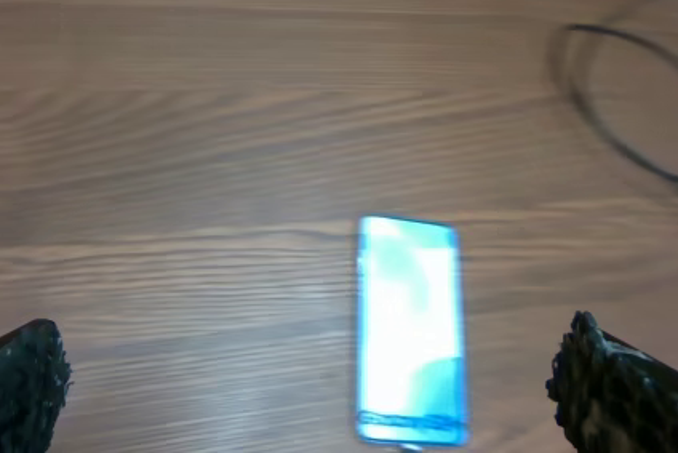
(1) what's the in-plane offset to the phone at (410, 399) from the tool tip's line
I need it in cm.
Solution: right: 6.1 centimeters, down: 22.4 centimeters
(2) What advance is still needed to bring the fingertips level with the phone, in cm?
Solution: approximately 17.5 centimeters
